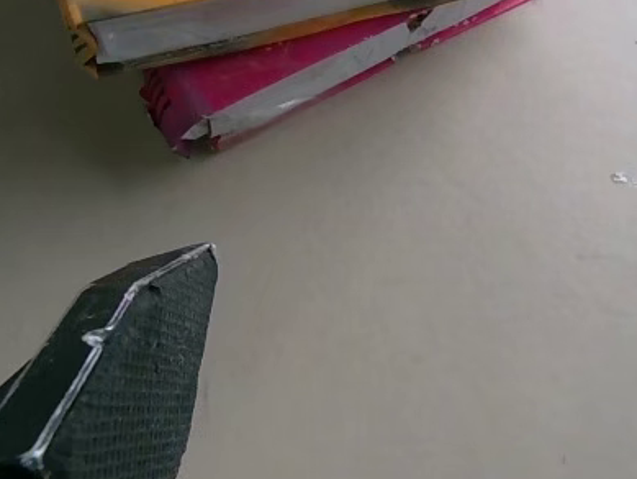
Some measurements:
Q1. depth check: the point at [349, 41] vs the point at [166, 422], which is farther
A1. point at [349, 41]

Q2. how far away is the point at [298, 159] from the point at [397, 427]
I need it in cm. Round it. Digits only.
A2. 9

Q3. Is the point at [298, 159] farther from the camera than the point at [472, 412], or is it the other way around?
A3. point at [298, 159]

